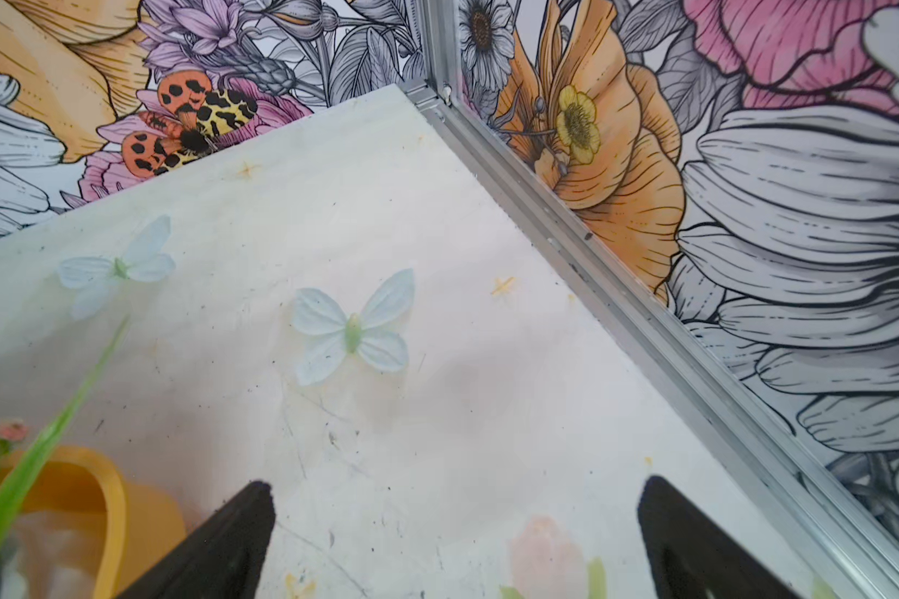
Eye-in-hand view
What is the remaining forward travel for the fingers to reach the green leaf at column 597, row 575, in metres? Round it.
roughly 0.05 metres

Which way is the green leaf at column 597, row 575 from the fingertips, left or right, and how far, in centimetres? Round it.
right by 8 centimetres

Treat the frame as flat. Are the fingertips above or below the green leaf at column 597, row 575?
above

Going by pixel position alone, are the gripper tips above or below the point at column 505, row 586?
above

